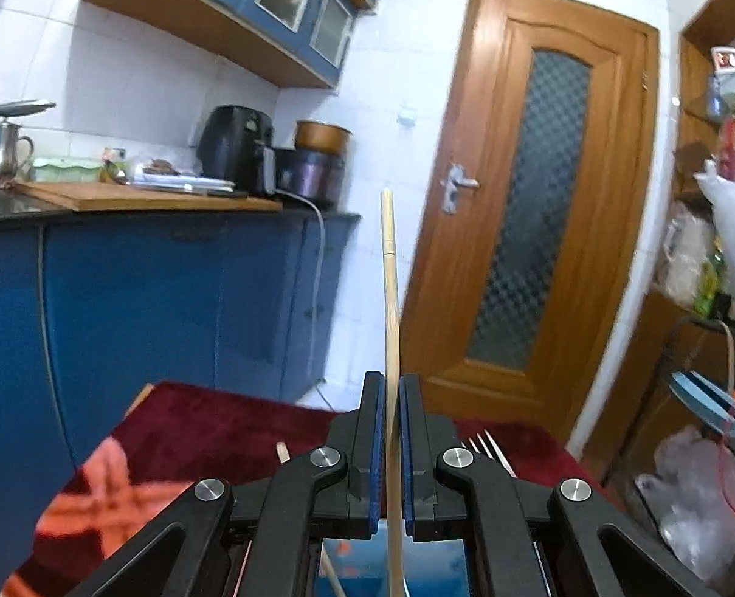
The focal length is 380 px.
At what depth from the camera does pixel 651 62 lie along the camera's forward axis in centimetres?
97.8

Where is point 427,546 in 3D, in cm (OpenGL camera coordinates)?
(3.3, -15.1, -19.1)

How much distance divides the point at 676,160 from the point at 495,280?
850 mm

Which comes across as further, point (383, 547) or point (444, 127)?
point (444, 127)

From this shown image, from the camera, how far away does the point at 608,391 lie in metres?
1.21

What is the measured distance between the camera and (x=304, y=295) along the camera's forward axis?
132.3cm

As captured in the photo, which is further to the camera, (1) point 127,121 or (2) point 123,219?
(1) point 127,121

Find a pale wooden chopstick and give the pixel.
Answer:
[389, 258]

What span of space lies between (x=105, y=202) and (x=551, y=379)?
5.017ft

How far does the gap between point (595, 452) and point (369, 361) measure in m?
1.03

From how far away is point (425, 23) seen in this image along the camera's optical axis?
1273mm

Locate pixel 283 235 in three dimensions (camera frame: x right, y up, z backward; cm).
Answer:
(-24.8, 18.2, -107.4)

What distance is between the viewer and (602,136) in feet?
3.70

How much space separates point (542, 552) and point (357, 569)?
17.2 centimetres

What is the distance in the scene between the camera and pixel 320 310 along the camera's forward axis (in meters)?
1.49

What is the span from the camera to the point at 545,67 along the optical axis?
3.685ft

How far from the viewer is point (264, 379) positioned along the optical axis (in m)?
1.19

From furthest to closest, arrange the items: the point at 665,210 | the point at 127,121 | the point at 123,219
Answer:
the point at 665,210 → the point at 127,121 → the point at 123,219
